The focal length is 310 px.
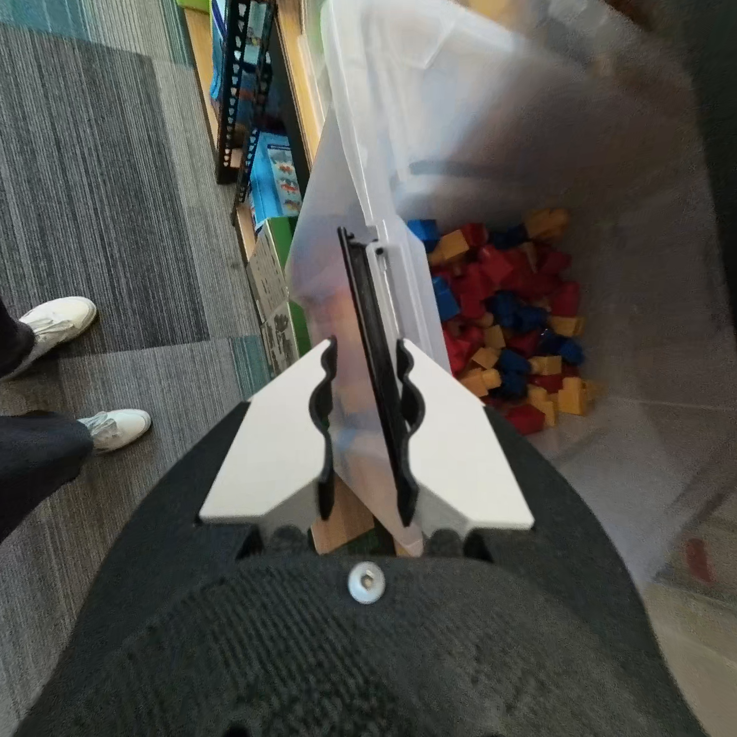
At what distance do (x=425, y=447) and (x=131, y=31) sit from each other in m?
1.593

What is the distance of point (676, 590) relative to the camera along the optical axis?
1.938ft

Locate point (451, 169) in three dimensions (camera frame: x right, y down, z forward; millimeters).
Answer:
(93, -223, 345)

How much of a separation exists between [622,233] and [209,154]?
122.3 centimetres

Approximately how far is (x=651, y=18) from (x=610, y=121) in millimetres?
92

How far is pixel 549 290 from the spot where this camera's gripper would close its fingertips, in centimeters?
50.7

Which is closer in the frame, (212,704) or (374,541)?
(212,704)

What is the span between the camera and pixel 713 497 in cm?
32.9

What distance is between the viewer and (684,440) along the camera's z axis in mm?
400

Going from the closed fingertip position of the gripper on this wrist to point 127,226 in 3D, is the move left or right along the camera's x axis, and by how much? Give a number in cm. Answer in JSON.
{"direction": "left", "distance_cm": 73.2}

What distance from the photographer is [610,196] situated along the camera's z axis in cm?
47.9

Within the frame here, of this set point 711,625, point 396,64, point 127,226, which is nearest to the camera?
point 396,64

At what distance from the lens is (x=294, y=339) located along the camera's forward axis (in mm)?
723

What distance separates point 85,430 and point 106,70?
107.5 cm

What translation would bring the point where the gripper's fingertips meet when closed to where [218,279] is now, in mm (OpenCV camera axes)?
(-510, -287, 897)

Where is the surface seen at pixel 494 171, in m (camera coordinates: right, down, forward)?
(0.153, -0.238, 0.373)

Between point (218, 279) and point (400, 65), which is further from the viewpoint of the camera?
point (218, 279)

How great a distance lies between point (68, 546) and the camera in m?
0.834

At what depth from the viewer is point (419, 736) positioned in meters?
0.037

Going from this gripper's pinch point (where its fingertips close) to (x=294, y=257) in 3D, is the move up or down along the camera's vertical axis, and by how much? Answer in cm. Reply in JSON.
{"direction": "up", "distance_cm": 12.0}

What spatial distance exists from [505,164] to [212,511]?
44.4cm

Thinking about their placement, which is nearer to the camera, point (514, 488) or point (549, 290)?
point (514, 488)

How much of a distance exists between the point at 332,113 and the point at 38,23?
1378 millimetres

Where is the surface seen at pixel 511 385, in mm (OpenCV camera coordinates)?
(222, 26, 478)

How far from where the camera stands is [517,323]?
1.687 ft

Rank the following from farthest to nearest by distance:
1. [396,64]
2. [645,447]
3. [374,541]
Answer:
1. [374,541]
2. [645,447]
3. [396,64]

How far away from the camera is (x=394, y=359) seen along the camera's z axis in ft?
0.528
